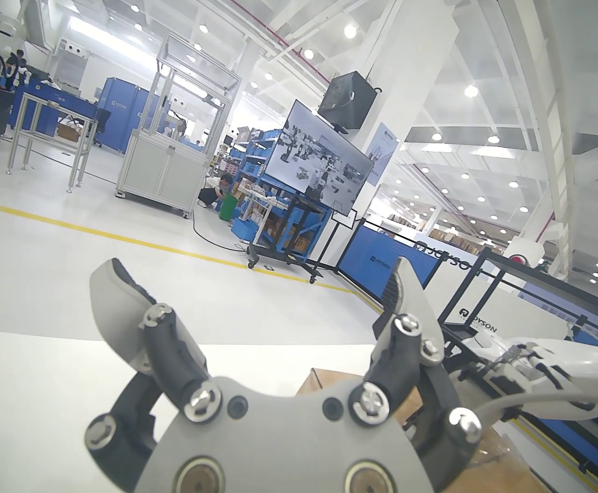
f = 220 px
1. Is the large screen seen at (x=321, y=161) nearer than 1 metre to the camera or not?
no
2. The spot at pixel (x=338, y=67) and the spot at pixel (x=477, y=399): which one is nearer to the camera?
the spot at pixel (x=477, y=399)
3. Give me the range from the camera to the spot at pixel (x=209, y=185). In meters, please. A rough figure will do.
~4.4 metres
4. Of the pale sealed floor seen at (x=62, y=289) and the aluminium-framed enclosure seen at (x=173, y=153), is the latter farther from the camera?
yes
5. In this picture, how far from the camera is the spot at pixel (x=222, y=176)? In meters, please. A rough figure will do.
~4.4 metres
